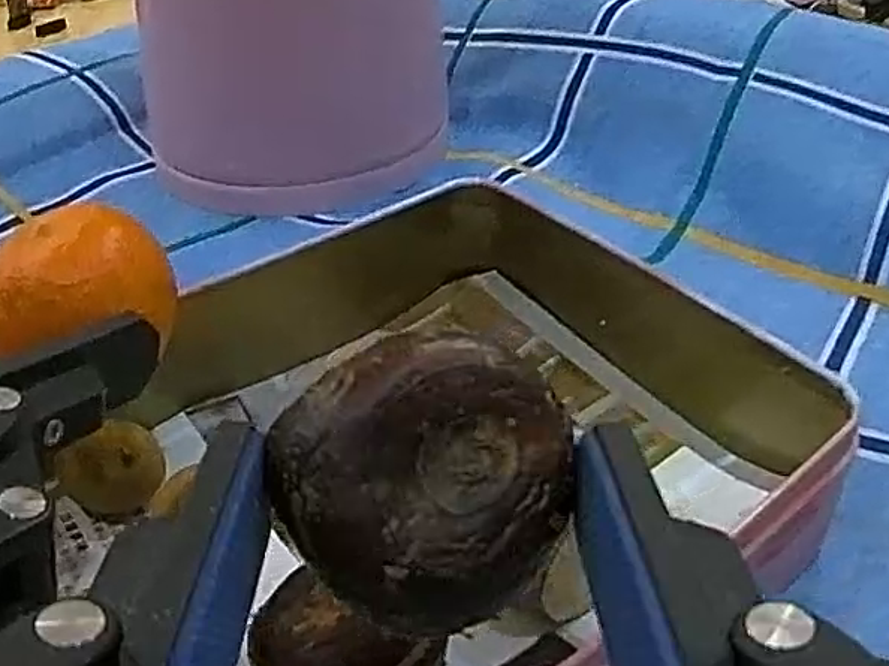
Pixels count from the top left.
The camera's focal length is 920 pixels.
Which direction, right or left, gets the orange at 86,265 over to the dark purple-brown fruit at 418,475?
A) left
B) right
B)
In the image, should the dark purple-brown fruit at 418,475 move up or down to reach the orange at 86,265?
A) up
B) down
A)
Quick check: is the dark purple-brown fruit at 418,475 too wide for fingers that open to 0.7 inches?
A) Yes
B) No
A)
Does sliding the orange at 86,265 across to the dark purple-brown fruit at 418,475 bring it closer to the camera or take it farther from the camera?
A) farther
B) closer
B)
